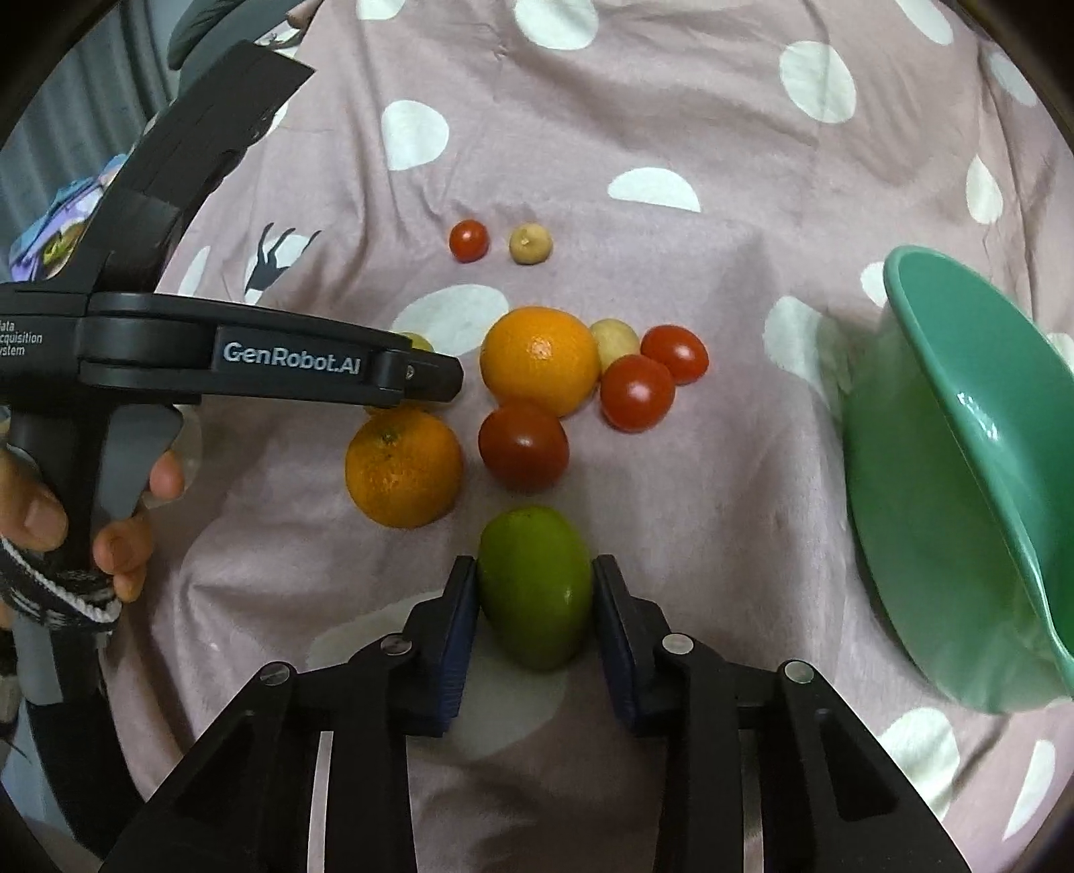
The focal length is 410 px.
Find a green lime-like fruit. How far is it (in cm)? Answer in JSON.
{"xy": [535, 577], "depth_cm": 10.0}
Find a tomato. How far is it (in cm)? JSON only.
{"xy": [636, 386], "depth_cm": 14.6}
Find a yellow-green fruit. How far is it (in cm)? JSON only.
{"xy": [617, 340], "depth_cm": 16.3}
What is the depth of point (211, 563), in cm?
11.3
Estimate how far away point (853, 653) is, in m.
0.095
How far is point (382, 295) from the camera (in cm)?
24.1
